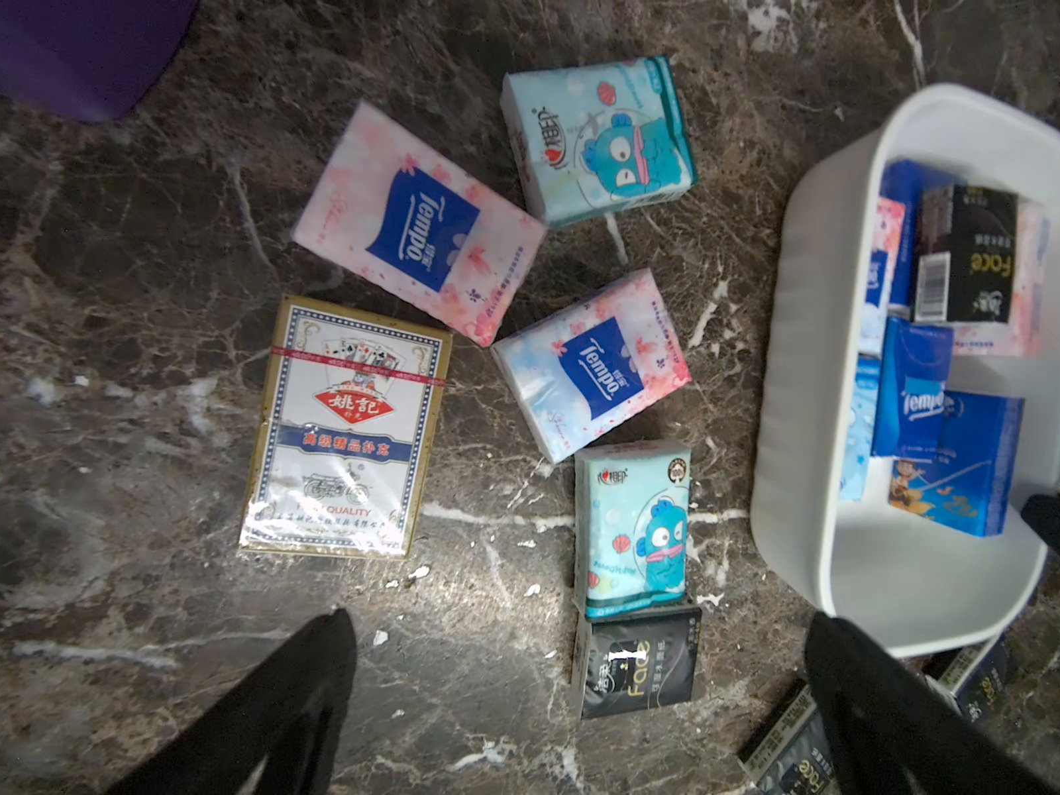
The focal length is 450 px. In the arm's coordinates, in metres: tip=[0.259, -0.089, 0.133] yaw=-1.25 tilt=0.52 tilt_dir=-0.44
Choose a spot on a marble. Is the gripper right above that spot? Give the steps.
Marble: at (135, 263)
Spot straight below the gripper: (493, 478)
Offset right in the picture ≈ -0.121 m
Offset up in the picture ≈ 0.086 m
Picture right, in the arm's axes = (cos(yaw), sin(yaw)) = (cos(-1.25), sin(-1.25)) = (0.315, -0.949)
Picture up, in the arm's axes = (-sin(yaw), cos(yaw)) = (0.949, 0.315)
Move = offset right × picture right + offset up × picture up = -0.121 × (0.315, -0.949) + 0.086 × (0.949, 0.315) = (0.043, 0.142) m
Goal = tip + move = (0.259, -0.089) + (0.043, 0.142) = (0.302, 0.053) m
Length of the move = √(0.043² + 0.142²) = 0.148 m
Lined up (within 0.02 m)? 0.148 ≥ 0.02, so no
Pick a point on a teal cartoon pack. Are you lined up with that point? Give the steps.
Teal cartoon pack: at (595, 122)
Spot straight below the gripper: (493, 478)
Offset right in the picture ≈ 0.038 m
Offset up in the picture ≈ 0.139 m
Picture right, in the arm's axes = (cos(yaw), sin(yaw)) = (cos(-1.25), sin(-1.25)) = (0.315, -0.949)
Picture up, in the arm's axes = (-sin(yaw), cos(yaw)) = (0.949, 0.315)
Move = offset right × picture right + offset up × picture up = 0.038 × (0.315, -0.949) + 0.139 × (0.949, 0.315) = (0.144, 0.008) m
Goal = tip + move = (0.259, -0.089) + (0.144, 0.008) = (0.403, -0.081) m
Length of the move = √(0.144² + 0.008²) = 0.144 m
Lined up (within 0.02 m)? 0.144 ≥ 0.02, so no
